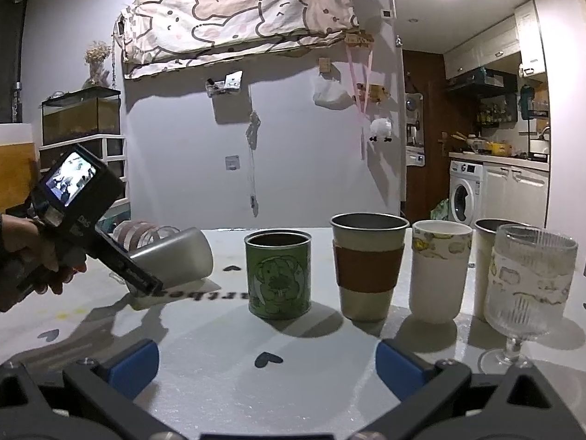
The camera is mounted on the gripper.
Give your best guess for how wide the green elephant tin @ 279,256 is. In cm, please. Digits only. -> 6.7
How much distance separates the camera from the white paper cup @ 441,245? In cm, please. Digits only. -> 29.0
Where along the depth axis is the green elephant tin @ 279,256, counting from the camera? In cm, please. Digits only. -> 34.4
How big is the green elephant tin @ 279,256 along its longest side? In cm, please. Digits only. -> 10.3
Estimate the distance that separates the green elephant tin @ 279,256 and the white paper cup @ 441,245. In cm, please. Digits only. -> 15.8
